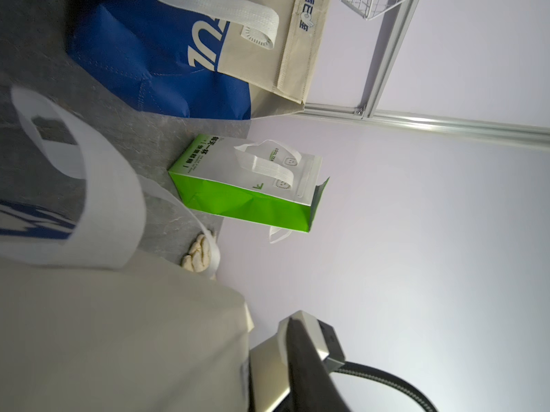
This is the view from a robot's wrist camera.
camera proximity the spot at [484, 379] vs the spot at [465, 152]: the spot at [484, 379]
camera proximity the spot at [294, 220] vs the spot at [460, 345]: the spot at [294, 220]
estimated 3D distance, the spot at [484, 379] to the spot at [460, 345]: 8.5 cm
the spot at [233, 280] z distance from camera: 76.2 cm
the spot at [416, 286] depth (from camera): 70.5 cm
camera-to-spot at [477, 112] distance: 71.5 cm
